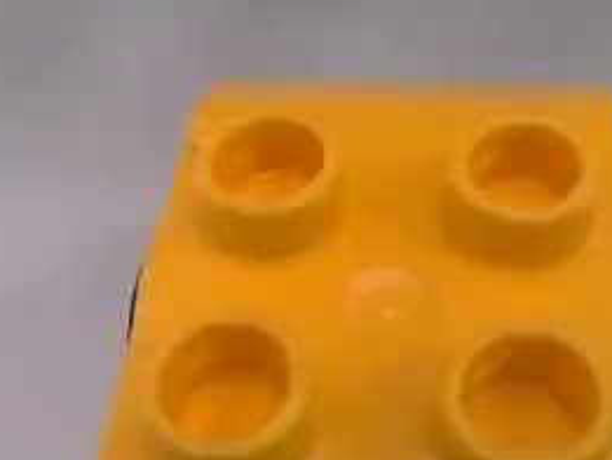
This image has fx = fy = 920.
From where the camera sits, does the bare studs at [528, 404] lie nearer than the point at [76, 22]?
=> yes
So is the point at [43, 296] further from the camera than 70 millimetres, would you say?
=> yes
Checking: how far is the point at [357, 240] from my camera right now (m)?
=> 0.078 metres
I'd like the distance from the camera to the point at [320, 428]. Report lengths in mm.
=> 68 millimetres
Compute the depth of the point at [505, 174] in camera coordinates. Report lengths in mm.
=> 80 millimetres
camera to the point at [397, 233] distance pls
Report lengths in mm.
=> 78 millimetres
